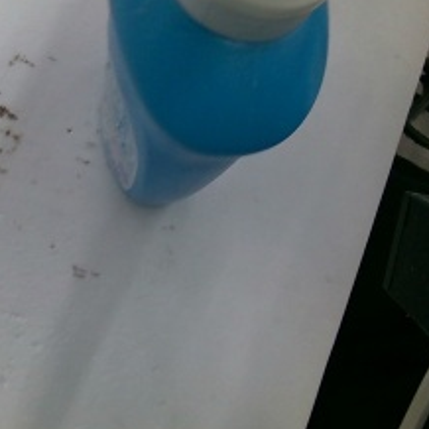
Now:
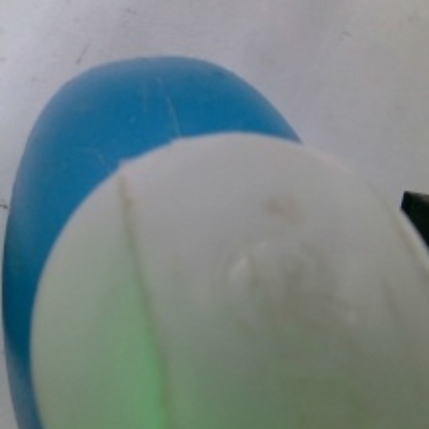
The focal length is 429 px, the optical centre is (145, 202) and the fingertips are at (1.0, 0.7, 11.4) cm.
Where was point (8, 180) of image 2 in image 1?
[34, 38]
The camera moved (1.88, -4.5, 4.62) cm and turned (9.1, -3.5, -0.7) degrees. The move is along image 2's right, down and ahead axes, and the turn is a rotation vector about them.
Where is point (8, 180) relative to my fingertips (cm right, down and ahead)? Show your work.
Same point in image 1: (34, 38)
Lens distortion: small
Corrected for the turn = (34, 38) rotated by (-9.1, 3.5, 0.7) degrees = (67, 113)
Parallax in y = 113 − 180 = -67 px
Pixels from centre = 113 − 202 = -89 px
Depth = (focal length × move down − pixels from centre × move ahead) ÷ parallax = (429 × (-4.5) − (-89) × 4.62) ÷ (-67) = (-1930.5 − (-411.18)) ÷ (-67) = -1519.32 ÷ (-67) = 22.7 cm
Right of the camera = (x − centre x) × depth ÷ focal length = (8 − 145) × 22.7 ÷ 429 = -7.2 cm
Down from the camera = (y − centre y) × depth ÷ focal length = (180 − 202) × 22.7 ÷ 429 = -1.2 cm
Offset = (right, down, depth) − fingertips = (-7.2, -1.2, 22.7) − (1.0, 0.7, 11.4) = (-8.2, -1.9, 11.3) cm
If I closed now, would that point be between the fingertips? no
